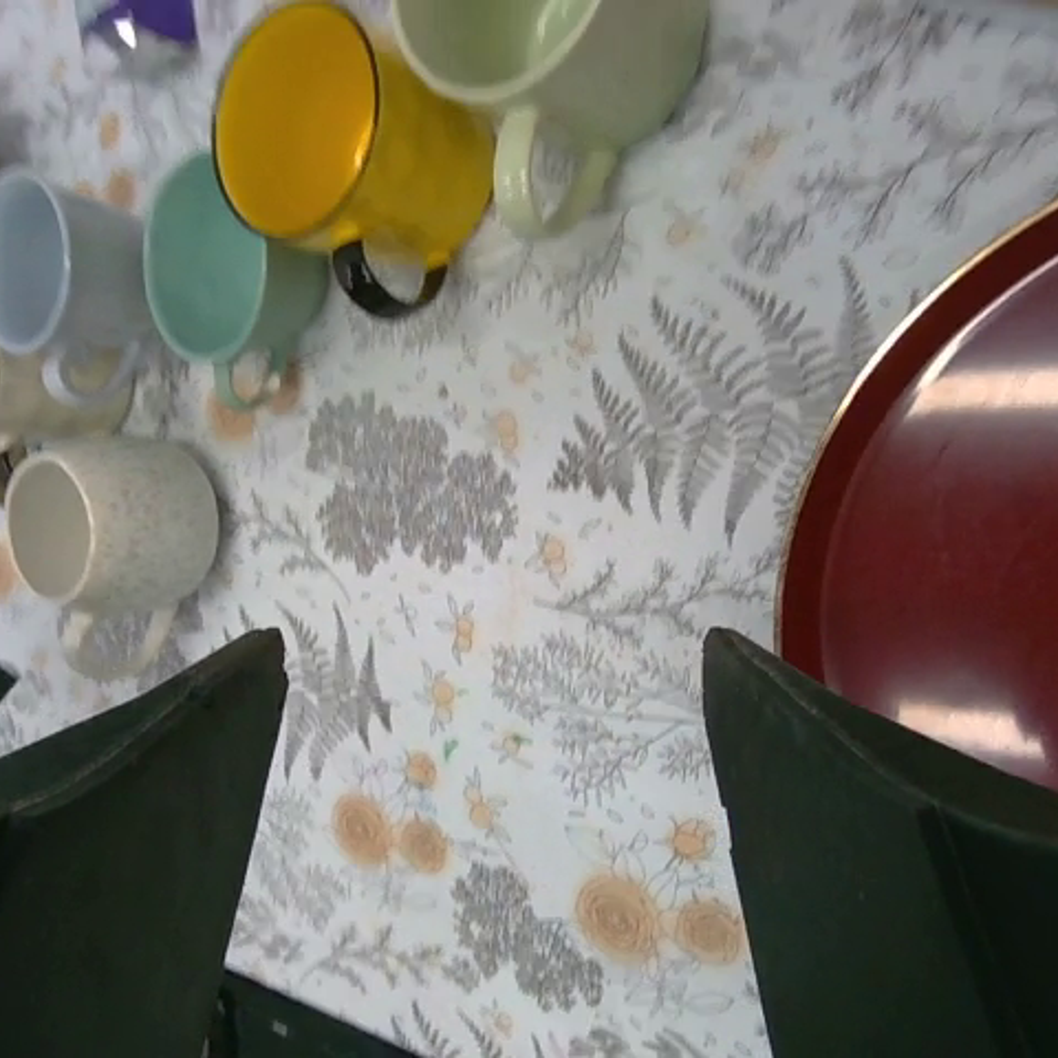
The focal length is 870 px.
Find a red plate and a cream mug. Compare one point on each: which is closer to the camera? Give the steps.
Red plate: pixel (995, 563), depth ~ 28.6 cm
Cream mug: pixel (113, 516), depth ~ 42.6 cm
Depths: 28.6 < 42.6
Closer to the camera: red plate
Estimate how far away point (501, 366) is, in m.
0.385
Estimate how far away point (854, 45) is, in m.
0.298
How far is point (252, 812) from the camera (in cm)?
13.1
